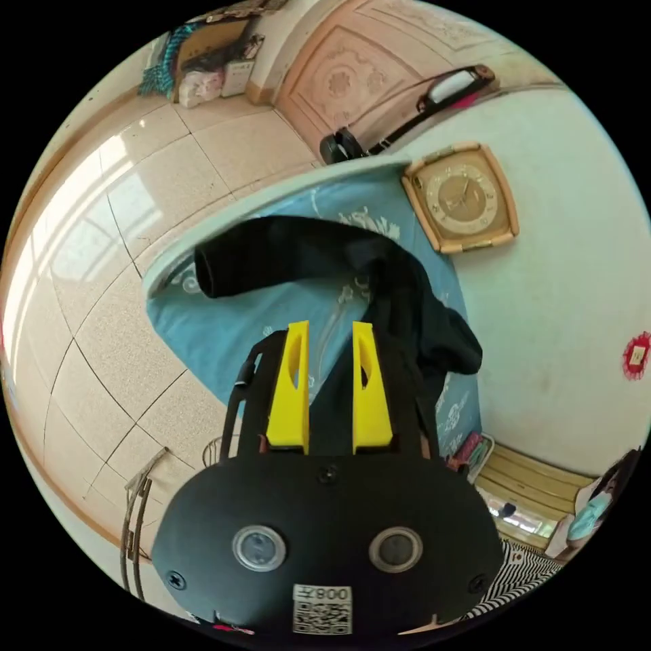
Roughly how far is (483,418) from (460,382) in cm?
78.8

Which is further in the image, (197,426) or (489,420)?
(489,420)

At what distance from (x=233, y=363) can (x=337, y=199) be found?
419 mm

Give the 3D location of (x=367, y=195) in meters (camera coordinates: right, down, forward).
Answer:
(0.104, -0.349, 0.417)

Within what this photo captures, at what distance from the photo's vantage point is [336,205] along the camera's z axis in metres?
0.381

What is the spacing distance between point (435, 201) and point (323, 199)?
0.415m

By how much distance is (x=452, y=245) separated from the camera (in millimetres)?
554

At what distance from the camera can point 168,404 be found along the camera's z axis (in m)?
0.695

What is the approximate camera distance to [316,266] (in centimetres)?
36.0

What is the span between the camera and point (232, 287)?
11.88 inches

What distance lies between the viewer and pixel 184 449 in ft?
2.426

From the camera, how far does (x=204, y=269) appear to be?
25.8 centimetres

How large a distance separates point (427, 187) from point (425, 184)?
1.3 cm

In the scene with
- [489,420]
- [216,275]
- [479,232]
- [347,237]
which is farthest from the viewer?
[489,420]

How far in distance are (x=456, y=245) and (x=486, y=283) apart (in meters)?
0.254

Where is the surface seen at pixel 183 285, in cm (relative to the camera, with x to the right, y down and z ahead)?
(-25.3, -8.0, 27.7)

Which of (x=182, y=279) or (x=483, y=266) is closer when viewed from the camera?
(x=182, y=279)

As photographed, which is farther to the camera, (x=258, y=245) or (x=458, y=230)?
(x=458, y=230)

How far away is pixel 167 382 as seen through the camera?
687mm

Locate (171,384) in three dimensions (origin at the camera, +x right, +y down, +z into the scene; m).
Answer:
(-0.725, 0.246, 0.700)

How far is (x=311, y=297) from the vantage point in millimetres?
395

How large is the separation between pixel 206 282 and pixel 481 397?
153.0 cm

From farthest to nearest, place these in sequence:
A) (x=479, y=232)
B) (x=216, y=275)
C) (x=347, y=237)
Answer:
(x=479, y=232), (x=347, y=237), (x=216, y=275)
